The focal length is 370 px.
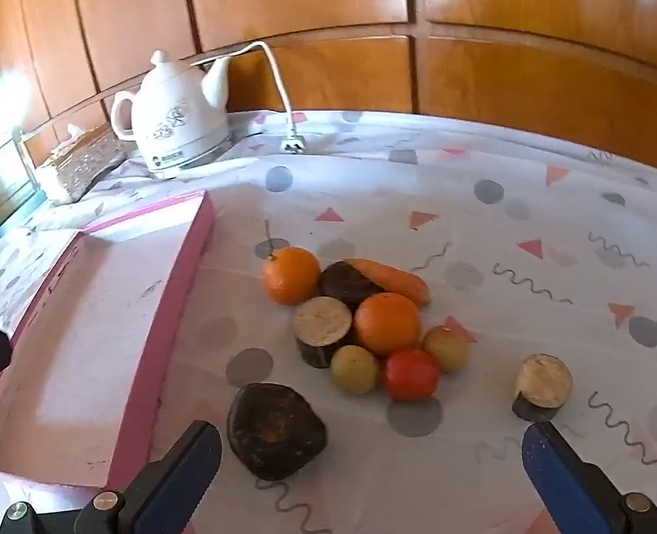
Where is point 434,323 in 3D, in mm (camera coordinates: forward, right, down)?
(230, 69, 36)

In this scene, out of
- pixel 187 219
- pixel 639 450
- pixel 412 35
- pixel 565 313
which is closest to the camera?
pixel 639 450

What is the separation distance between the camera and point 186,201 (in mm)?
365

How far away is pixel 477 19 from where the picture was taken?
1.155 feet

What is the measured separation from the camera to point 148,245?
0.357 metres

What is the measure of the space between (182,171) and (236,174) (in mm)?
144

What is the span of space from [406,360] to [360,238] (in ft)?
0.480

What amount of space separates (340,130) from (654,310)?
44.9 centimetres

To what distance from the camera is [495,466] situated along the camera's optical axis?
149 millimetres

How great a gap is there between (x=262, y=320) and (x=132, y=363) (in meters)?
0.105

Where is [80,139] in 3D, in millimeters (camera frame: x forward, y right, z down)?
(582, -500, -269)

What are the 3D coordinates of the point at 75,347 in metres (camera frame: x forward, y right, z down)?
(0.258, -0.223, 0.060)

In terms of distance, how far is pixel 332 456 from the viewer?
0.168 meters

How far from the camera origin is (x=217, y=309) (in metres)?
0.265

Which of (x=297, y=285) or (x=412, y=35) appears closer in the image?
(x=297, y=285)

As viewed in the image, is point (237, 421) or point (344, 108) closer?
point (237, 421)

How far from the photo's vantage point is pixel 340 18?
427 millimetres

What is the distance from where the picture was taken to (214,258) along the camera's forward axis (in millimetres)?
315

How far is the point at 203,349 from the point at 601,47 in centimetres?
52.6

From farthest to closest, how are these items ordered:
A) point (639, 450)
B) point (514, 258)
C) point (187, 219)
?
point (187, 219) > point (514, 258) > point (639, 450)

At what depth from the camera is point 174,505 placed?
0.237 feet

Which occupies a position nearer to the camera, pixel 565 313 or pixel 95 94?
pixel 565 313

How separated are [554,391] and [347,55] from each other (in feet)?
1.600
